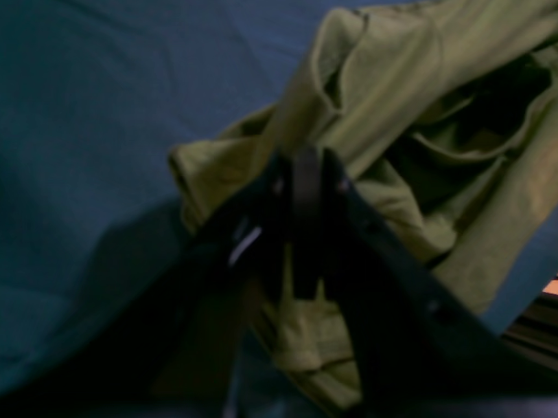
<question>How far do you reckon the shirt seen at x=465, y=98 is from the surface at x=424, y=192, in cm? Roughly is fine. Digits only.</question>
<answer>6</answer>
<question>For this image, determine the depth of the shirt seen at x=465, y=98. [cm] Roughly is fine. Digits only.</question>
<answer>21</answer>
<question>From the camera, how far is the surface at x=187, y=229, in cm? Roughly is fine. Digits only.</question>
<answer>19</answer>
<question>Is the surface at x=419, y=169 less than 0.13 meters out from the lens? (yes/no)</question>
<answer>no</answer>
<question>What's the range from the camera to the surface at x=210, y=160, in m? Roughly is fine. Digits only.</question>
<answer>0.15</answer>
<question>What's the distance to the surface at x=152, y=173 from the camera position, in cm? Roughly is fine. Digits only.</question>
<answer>19</answer>
